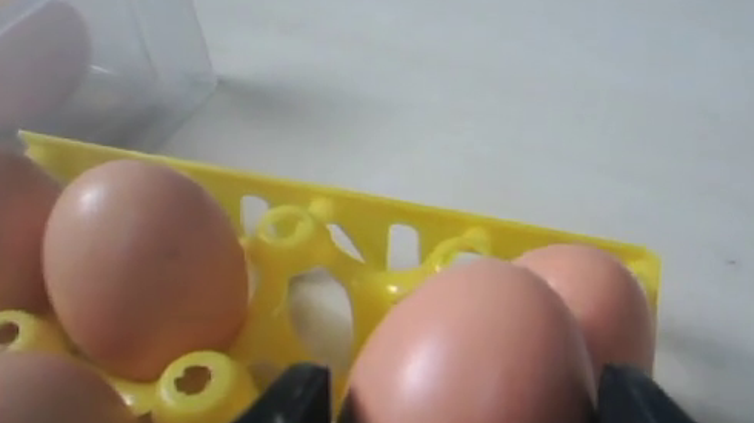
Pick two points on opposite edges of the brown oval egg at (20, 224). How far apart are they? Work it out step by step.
Real size ≈ 3.7 cm
Edges: (20, 154), (20, 309)
Apparent size = 309 − 154 = 155 px
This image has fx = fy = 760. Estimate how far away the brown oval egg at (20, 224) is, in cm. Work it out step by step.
Distance = focal length × real size ÷ apparent size = 760 × 3.7 ÷ 155 = 18.1 cm
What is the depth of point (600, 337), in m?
0.15
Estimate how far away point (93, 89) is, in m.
0.26
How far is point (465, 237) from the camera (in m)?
0.20
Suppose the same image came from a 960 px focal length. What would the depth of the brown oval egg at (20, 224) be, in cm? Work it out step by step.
Distance = focal length × real size ÷ apparent size = 960 × 3.7 ÷ 155 = 22.9 cm
